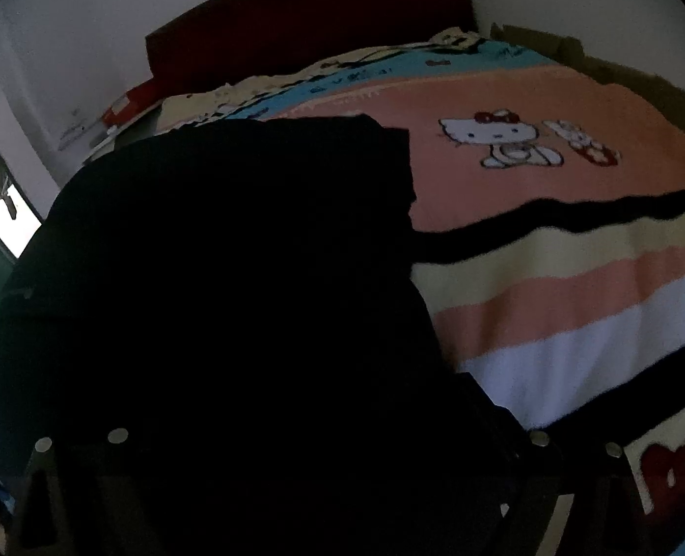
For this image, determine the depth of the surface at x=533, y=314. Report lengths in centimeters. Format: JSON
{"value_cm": 16.4}

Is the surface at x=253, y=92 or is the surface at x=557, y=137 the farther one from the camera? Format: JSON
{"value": "surface at x=253, y=92"}

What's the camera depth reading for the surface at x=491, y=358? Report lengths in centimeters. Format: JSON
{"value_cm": 15.6}

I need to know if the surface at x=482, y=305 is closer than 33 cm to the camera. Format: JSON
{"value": true}

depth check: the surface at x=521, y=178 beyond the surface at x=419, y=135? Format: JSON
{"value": false}

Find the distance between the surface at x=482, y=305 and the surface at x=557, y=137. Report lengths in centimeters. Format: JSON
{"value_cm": 32.4}

